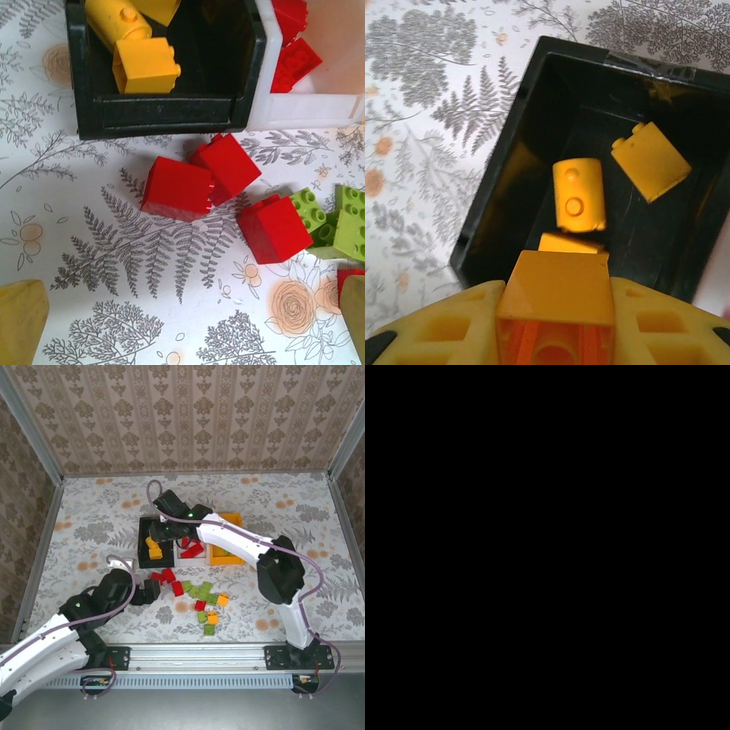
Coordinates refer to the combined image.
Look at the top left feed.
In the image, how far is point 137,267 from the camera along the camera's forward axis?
20.0 cm

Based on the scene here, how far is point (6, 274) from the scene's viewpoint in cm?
17.7

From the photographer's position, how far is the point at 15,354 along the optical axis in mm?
80

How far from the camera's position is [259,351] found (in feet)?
0.677

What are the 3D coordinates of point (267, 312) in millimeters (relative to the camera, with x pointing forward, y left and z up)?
(216, -63, -96)

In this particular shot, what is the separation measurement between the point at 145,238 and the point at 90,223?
0.125 feet

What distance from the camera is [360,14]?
0.802 feet

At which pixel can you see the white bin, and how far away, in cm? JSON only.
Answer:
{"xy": [323, 102], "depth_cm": 23.7}

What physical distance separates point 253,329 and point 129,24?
0.783 feet

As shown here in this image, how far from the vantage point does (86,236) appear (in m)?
0.196

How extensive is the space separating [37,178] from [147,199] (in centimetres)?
7.7

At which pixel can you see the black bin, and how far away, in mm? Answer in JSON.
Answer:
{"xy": [162, 115], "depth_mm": 199}

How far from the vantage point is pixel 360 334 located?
0.084 meters

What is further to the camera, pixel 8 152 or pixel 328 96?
pixel 328 96

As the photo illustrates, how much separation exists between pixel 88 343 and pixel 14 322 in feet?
0.384

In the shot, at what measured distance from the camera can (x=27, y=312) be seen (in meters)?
0.085

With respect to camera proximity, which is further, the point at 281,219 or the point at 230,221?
the point at 230,221

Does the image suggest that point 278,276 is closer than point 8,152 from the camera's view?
No

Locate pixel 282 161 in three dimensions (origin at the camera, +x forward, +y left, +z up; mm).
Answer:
(261, -89, 19)
